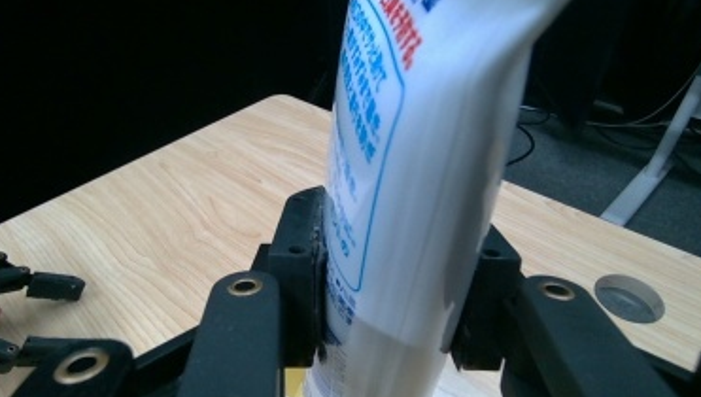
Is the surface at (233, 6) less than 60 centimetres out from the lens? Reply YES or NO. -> NO
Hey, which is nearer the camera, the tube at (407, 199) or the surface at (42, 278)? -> The tube at (407, 199) is the nearer one.
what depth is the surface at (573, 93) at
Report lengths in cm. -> Around 148.2 centimetres.
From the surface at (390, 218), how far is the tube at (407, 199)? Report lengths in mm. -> The distance is about 4 millimetres.
